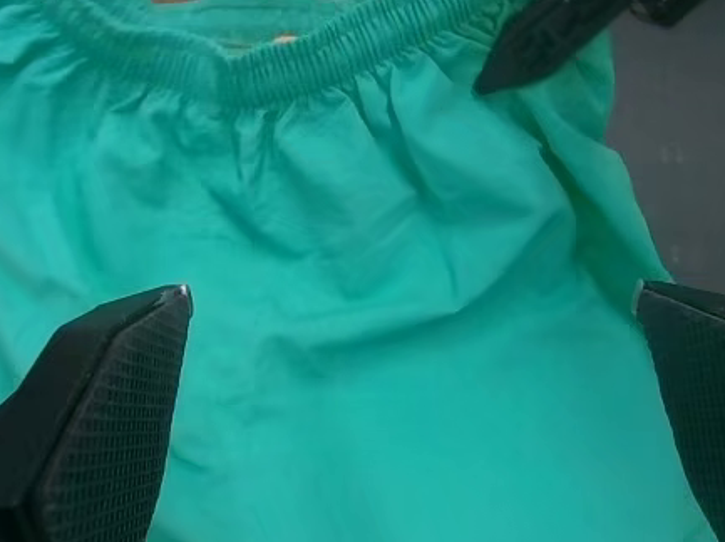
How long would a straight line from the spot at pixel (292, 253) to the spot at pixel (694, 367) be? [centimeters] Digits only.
23.5
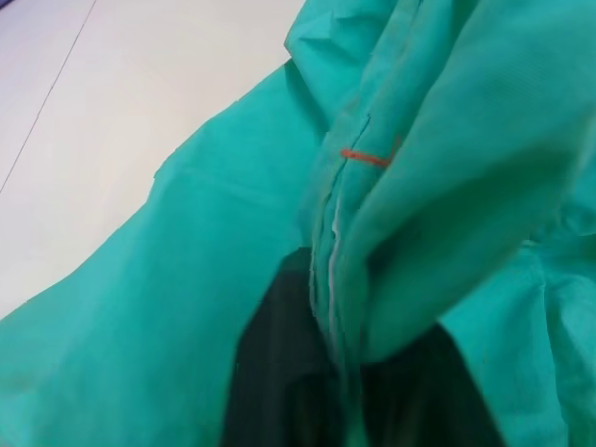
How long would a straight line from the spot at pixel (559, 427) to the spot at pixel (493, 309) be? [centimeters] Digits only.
3.3
